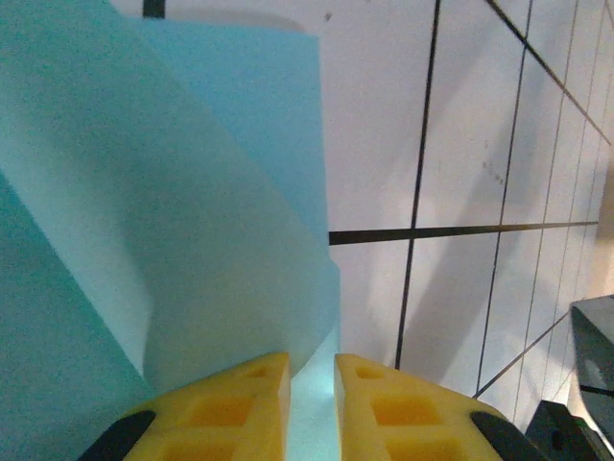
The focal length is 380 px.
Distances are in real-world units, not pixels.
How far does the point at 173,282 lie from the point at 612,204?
637 mm

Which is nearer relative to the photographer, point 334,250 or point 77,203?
point 77,203

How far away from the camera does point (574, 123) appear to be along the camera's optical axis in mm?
314

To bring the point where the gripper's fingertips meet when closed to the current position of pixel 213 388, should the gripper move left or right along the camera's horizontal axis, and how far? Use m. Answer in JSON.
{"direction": "left", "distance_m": 0.019}

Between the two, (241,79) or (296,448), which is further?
(296,448)

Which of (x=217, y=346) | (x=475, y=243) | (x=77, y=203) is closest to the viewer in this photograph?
(x=77, y=203)

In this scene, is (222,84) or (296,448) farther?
(296,448)

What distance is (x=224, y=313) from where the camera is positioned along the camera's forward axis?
77 millimetres

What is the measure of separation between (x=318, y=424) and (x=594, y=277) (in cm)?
58.8

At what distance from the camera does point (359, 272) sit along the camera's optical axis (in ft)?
0.395

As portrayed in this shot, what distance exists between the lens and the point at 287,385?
8.4 centimetres

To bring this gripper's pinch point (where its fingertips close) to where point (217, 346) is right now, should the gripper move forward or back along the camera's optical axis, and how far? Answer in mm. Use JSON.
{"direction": "back", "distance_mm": 17}

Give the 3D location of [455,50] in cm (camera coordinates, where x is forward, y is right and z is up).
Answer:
(14.6, 5.8, 7.0)

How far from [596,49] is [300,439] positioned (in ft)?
1.350

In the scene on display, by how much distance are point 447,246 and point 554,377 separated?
36.2 centimetres

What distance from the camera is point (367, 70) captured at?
110 mm

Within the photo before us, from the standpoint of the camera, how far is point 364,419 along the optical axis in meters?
0.062

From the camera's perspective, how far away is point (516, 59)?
19.5 centimetres

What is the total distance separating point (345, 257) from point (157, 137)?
6.7 centimetres

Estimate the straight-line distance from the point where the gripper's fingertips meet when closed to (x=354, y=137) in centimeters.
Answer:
6.5

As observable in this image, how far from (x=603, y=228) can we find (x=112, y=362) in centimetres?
64.3

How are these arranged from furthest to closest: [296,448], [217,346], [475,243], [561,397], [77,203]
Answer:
1. [561,397]
2. [475,243]
3. [296,448]
4. [217,346]
5. [77,203]

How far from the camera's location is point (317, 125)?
0.089 m

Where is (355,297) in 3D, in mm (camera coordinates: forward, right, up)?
(121, 16, -20)

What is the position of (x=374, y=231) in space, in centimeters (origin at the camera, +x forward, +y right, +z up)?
(12.4, 2.3, 0.0)

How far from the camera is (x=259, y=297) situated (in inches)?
3.25

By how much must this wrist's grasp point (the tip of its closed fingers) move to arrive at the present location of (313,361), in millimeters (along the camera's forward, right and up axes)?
(4, 1, 1)
